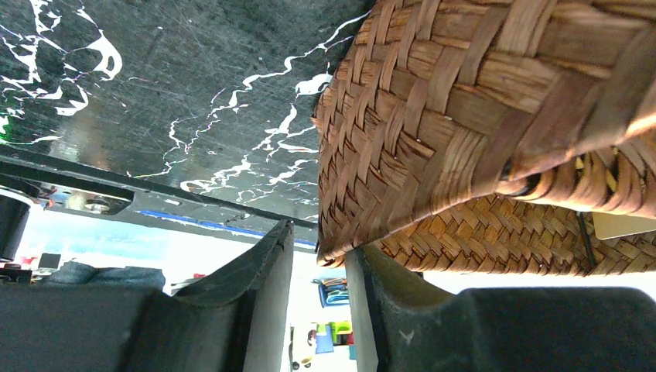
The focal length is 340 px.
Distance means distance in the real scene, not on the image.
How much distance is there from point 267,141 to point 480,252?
0.456ft

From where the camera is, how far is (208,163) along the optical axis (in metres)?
0.24

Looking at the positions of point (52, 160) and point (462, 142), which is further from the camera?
point (52, 160)

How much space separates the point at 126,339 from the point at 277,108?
152mm

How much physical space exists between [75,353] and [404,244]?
154 millimetres

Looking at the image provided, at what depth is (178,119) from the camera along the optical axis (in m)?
0.18

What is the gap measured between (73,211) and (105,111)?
24.3cm

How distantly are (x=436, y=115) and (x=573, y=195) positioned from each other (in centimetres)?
3.2

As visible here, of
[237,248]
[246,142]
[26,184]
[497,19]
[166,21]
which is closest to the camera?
[497,19]

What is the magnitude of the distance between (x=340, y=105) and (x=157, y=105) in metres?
0.10

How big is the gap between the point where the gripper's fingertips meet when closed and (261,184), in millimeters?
138

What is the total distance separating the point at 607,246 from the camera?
0.646ft

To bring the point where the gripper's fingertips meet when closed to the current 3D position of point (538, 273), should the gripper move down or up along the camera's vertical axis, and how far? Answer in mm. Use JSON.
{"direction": "down", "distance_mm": 31}

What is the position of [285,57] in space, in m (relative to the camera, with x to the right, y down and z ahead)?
(-0.015, -0.054, 0.138)

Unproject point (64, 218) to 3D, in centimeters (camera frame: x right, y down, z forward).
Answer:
(-30.0, 3.4, 38.5)

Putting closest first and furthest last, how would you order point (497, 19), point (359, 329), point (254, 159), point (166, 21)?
point (497, 19), point (359, 329), point (166, 21), point (254, 159)

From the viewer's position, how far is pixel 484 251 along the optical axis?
0.608 feet

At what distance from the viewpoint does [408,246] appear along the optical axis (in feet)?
0.56

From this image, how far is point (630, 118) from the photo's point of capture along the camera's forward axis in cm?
4.5

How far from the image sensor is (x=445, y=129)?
0.07 m

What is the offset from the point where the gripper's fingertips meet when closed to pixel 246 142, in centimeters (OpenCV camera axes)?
(-4.5, -4.7, 5.9)

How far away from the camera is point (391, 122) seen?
0.10 metres

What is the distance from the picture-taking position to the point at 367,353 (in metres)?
0.07

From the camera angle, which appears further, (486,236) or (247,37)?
(486,236)

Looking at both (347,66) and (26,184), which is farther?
(26,184)

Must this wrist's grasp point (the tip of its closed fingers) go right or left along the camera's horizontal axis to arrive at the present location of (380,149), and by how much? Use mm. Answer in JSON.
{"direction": "right", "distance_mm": 20}

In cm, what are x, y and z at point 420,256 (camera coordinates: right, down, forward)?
(5.1, 3.5, 17.2)
